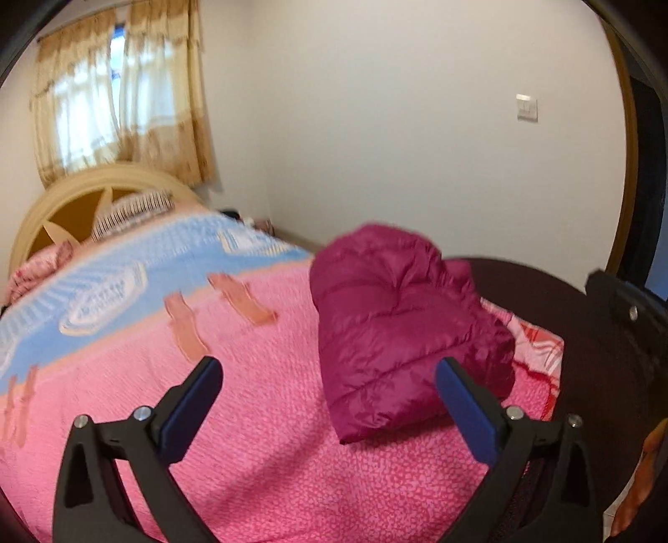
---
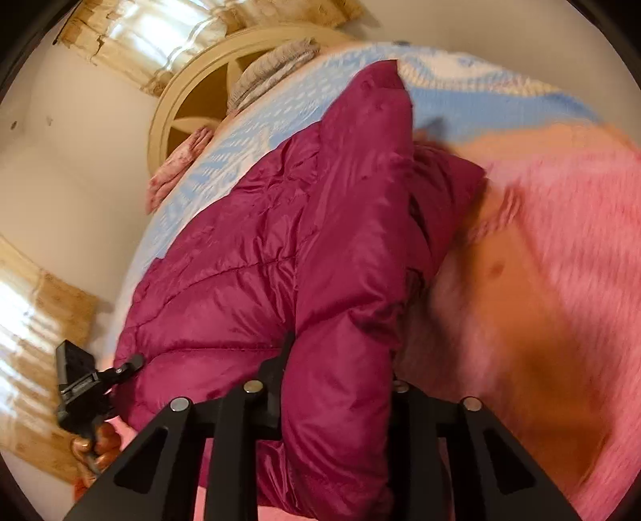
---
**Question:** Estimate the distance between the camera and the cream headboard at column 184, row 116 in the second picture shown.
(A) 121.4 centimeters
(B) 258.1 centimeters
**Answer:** A

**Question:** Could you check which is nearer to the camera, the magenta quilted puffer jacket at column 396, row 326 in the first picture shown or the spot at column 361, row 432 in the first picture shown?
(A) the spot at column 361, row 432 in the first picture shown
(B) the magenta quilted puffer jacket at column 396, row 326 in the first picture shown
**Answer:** A

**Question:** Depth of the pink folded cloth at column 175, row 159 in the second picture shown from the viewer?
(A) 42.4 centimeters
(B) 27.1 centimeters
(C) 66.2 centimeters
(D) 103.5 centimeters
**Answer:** D

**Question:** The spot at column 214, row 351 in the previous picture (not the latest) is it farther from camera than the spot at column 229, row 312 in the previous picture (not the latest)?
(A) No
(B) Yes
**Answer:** A

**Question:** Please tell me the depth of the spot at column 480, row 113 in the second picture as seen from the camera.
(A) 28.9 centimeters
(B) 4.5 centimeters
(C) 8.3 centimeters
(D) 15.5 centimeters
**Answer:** D

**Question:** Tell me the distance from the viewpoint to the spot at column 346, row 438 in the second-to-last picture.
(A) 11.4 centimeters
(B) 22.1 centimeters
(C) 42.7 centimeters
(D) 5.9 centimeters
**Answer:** B

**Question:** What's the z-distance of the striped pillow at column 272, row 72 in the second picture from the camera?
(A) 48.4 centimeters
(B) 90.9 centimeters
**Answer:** B

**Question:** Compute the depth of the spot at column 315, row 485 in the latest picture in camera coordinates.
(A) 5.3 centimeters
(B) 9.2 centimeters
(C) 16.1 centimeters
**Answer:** A

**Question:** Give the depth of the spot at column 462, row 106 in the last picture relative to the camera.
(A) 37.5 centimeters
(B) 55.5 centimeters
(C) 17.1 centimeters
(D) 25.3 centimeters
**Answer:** C

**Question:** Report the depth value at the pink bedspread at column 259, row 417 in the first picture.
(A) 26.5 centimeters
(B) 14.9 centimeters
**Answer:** A

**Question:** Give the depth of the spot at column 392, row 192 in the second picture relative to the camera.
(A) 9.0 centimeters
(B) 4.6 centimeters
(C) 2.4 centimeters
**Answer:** A

